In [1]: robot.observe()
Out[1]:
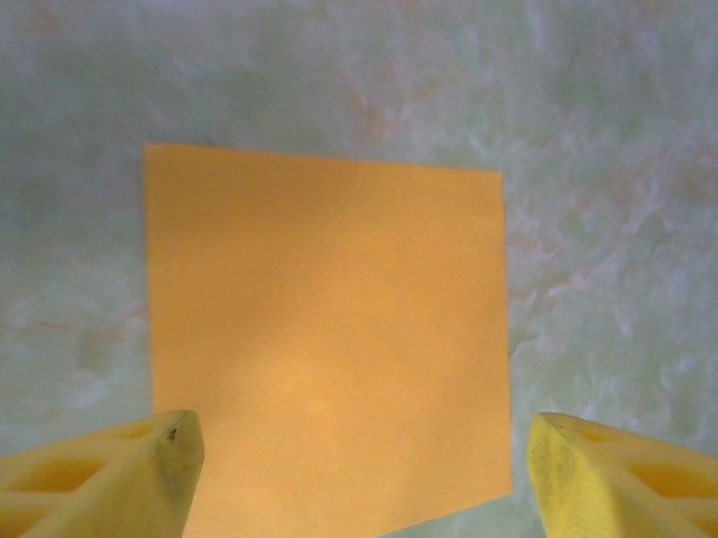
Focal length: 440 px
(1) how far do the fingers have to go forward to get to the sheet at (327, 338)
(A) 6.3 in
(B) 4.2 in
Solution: (B)
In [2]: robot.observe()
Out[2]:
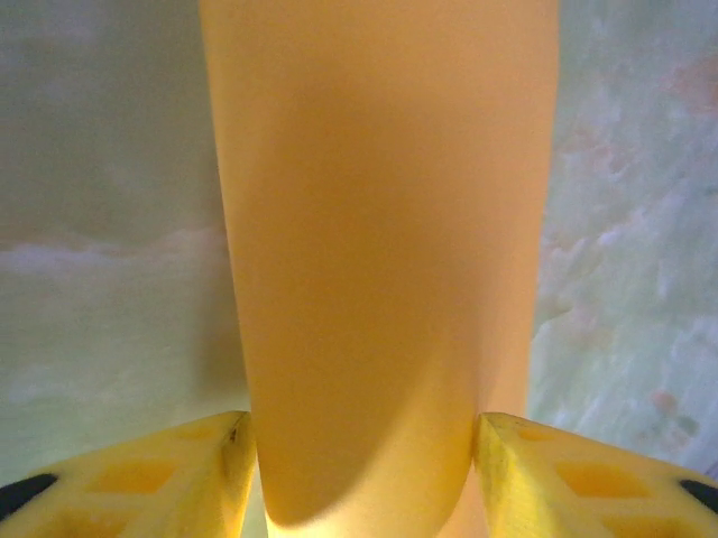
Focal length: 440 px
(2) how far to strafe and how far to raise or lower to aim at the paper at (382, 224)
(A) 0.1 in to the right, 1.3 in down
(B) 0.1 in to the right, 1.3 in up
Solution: (B)
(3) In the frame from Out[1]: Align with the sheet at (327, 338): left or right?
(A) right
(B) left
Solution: (B)
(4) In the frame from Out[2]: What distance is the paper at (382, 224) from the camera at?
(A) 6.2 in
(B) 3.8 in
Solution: (B)
